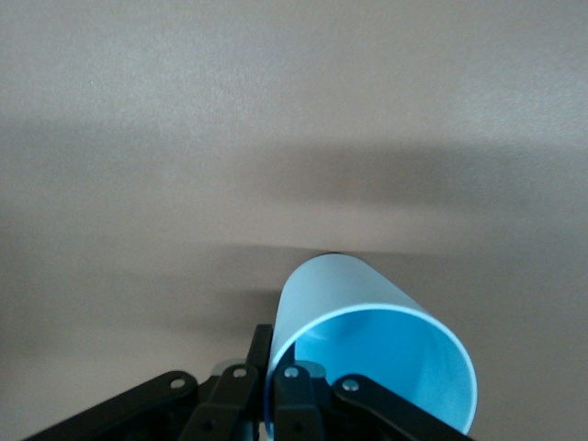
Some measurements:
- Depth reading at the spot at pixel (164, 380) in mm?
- I'd say 111 mm.
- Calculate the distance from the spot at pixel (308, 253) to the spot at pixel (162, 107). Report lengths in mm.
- About 108 mm, straight-line.
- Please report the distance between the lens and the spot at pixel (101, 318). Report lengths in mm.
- Somewhere near 214 mm.
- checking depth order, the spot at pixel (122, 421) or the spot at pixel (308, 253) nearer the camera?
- The spot at pixel (122, 421) is nearer.
